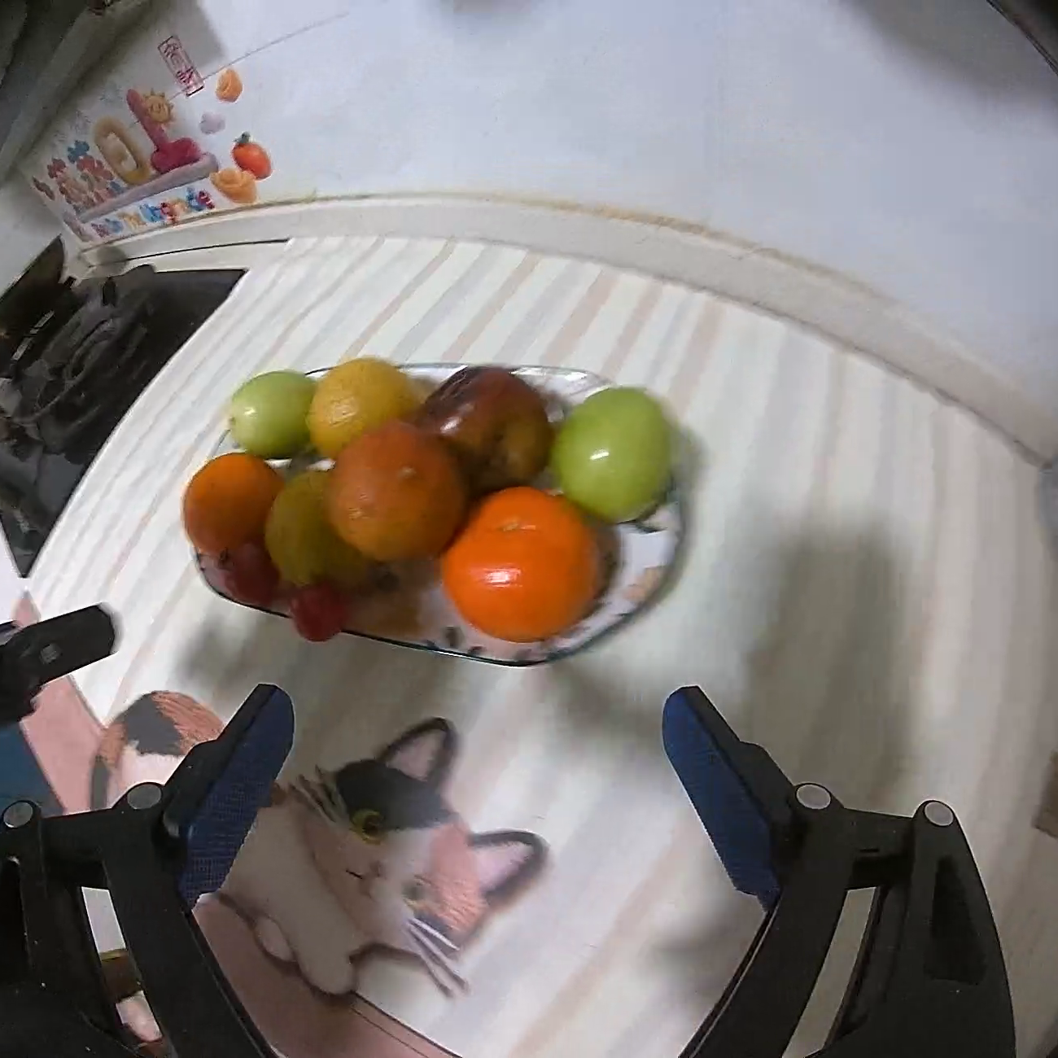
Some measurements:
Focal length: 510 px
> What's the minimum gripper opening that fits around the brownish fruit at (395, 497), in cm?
5.3 cm, roughly.
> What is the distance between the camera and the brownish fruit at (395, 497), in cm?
Somewhere near 17.7 cm.
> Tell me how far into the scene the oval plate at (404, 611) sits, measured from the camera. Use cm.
I'd say 23.8 cm.
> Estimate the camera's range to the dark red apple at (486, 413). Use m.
It's roughly 0.208 m from the lens.
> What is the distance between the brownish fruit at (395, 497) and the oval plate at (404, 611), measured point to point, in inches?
Straight line: 3.1 in.
